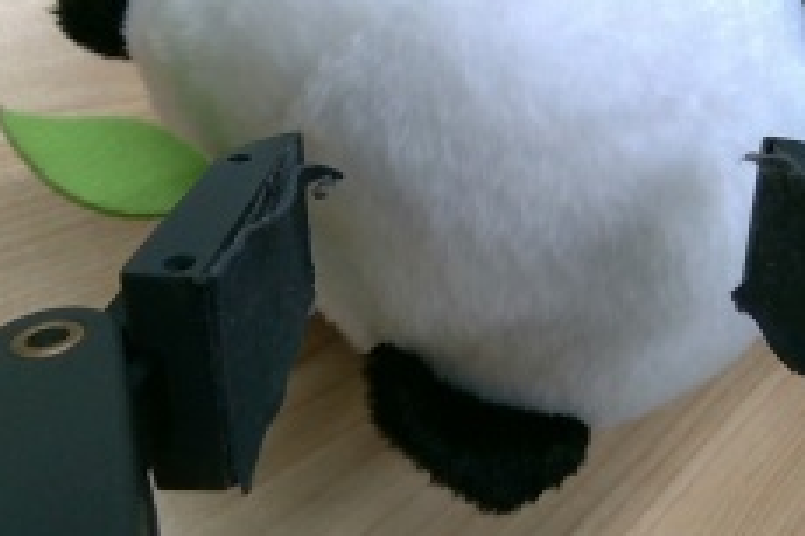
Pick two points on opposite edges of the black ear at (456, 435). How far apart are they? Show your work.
Actual span ≈ 4.0 cm
Edge pixels: (368, 400), (566, 479)
Apparent span = sqrt((566 - 368)^2 + (479 - 400)^2) = 213 px
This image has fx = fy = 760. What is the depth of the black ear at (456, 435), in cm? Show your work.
Distance from the camera = focal length * actual span / apparent span = 760 * 4.0 / 213 = 14.3 cm
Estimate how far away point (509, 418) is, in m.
0.140
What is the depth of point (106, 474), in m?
0.053
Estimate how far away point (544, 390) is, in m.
0.138
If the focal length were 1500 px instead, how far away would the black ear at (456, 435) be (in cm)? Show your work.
Distance from the camera = focal length * actual span / apparent span = 1500 * 4.0 / 213 = 28.2 cm
